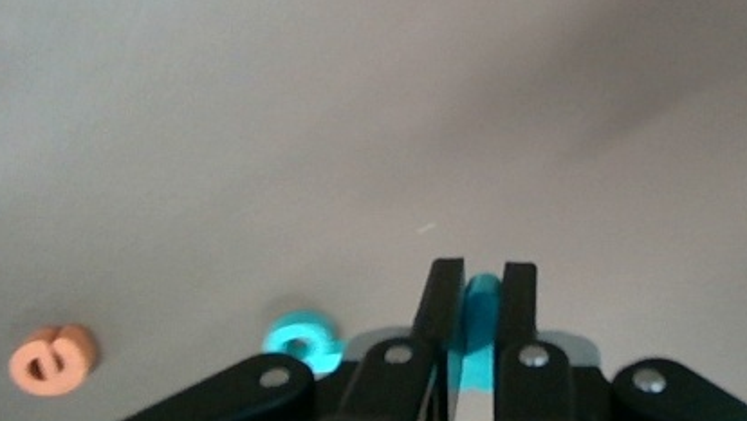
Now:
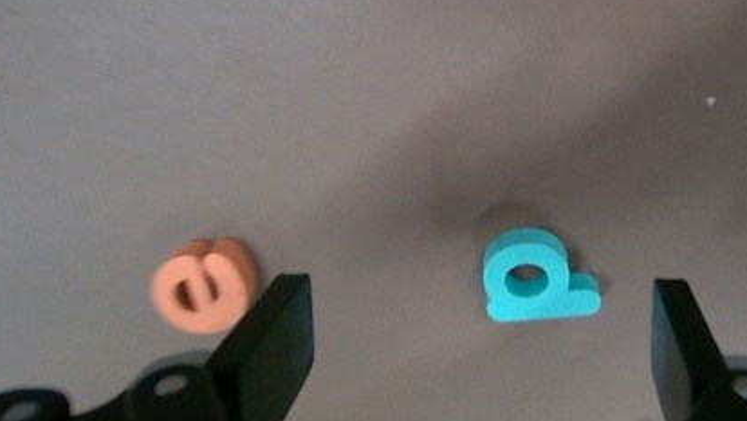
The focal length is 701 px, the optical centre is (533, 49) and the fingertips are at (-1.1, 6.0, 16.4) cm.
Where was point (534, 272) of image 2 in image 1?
[302, 342]
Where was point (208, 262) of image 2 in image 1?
[56, 344]
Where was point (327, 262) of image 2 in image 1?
[153, 342]
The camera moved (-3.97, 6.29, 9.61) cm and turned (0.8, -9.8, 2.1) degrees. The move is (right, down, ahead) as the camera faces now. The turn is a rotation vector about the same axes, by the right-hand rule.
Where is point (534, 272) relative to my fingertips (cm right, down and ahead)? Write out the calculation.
Same point in image 1: (302, 342)
Lens distortion: small
Without the rotation = (302, 342) rotated by (-0.8, 9.8, -2.1) degrees = (439, 348)
Parallax in x = 439 - 534 = -95 px
Pixels from centre = 439 - 533 = -94 px
Depth = (focal length × move right - pixels from centre × move ahead) / parallax = (701 × (-3.97) - (-94) × 9.61) / (-95) = (-2782.97 - (-903.34)) / (-95) = -1879.63 / (-95) = 19.8 cm
Right of the camera = (x - centre x) × depth / focal length = (534 - 533) × 19.8 / 701 = 0.0 cm
Down from the camera = (y - centre y) × depth / focal length = (272 - 49) × 19.8 / 701 = 6.3 cm
From the fingertips = (right, down, depth) - fingertips = (0.0, 6.3, 19.8) - (-1.1, 6.0, 16.4) = (1.1, 0.3, 3.4) cm
Between the fingers? no
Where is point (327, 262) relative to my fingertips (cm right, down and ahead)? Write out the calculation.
Same point in image 1: (153, 342)
Lens distortion: small
Without the rotation = (153, 342) rotated by (-0.8, 9.8, -2.1) degrees = (305, 343)
Parallax in y = 343 - 262 = 81 px
Pixels from centre = 343 - 49 = 294 px
Depth = (focal length × move down - pixels from centre × move ahead) / parallax = (701 × 6.29 - 294 × 9.61) / 81 = (4409.29 - 2825.34) / 81 = 1583.95 / 81 = 19.6 cm
Right of the camera = (x - centre x) × depth / focal length = (327 - 533) × 19.6 / 701 = -5.8 cm
Down from the camera = (y - centre y) × depth / focal length = (262 - 49) × 19.6 / 701 = 6.0 cm
From the fingertips = (right, down, depth) - fingertips = (-5.8, 6.0, 19.6) - (-1.1, 6.0, 16.4) = (-4.7, 0.0, 3.2) cm
Between the fingers? no
